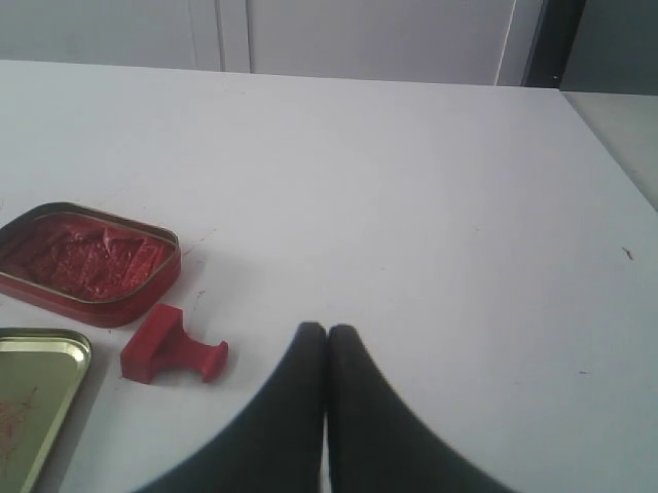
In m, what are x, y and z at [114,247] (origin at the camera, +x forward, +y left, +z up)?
(0.377, 0.158, -0.016)

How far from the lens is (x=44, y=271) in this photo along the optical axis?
35.8cm

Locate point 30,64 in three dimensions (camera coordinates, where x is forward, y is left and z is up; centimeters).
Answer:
(72.3, 42.0, 22.9)

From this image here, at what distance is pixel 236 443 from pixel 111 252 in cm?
33.8

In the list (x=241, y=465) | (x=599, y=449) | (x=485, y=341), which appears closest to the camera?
(x=241, y=465)

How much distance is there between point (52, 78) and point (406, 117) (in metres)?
0.469

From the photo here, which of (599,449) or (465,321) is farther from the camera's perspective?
(465,321)

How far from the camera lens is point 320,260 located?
38.6 cm

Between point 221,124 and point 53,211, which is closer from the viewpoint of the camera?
point 53,211

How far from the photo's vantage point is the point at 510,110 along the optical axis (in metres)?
0.613

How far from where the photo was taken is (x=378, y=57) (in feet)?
3.019

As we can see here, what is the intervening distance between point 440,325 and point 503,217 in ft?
0.473

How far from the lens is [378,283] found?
0.366 meters

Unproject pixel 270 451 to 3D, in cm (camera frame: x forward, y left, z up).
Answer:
(6.6, 0.7, -2.9)

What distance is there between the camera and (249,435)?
7.1cm

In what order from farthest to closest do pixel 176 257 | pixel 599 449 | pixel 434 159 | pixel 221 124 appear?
pixel 221 124 → pixel 434 159 → pixel 176 257 → pixel 599 449

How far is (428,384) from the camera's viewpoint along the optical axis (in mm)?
298

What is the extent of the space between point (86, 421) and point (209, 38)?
788mm

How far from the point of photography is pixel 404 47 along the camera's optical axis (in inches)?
35.72

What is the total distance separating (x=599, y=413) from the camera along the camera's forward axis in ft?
0.930

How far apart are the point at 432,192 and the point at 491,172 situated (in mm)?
75

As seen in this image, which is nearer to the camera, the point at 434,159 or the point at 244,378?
the point at 244,378

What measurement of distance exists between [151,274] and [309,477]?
0.999 feet
